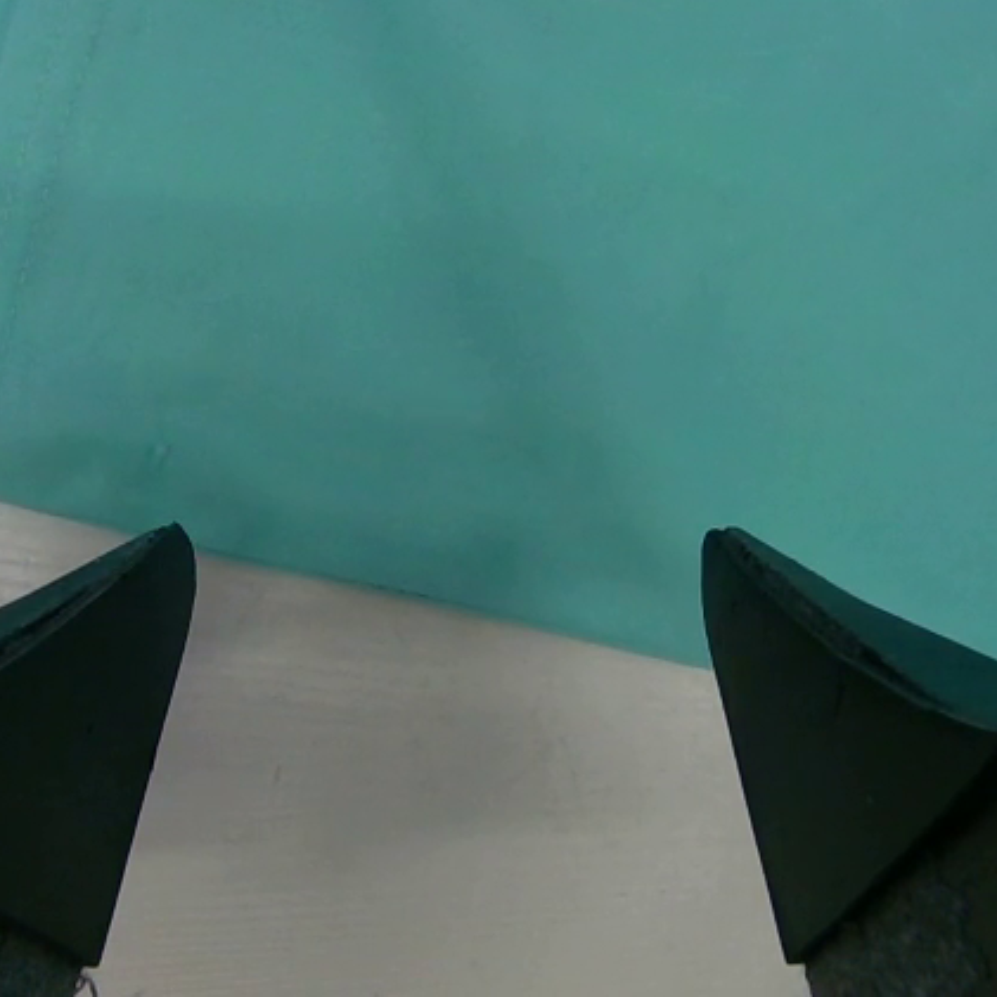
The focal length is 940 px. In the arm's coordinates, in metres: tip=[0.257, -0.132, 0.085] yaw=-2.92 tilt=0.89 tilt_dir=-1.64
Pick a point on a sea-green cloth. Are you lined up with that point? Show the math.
Sea-green cloth: pixel (467, 233)
Spot straight below the gripper: (364, 501)
Offset right in the image ≈ 0.023 m
Offset up in the image ≈ 0.062 m
Image right, in the arm's axes = (cos(yaw), sin(yaw)) = (cos(-2.92), sin(-2.92)) = (-0.976, -0.220)
Image up, in the arm's axes = (-sin(yaw), cos(yaw)) = (0.220, -0.976)
Move = offset right · image right + offset up · image up = 0.023 · (-0.976, -0.220) + 0.062 · (0.220, -0.976) = (-0.009, -0.066) m
New position = tip + move = (0.257, -0.132) + (-0.009, -0.066) = (0.248, -0.198) m
Length of the move = √((-0.009)² + (-0.066)²) = 0.067 m
Lined up (within 0.02 m)? 0.067 ≥ 0.02, so no
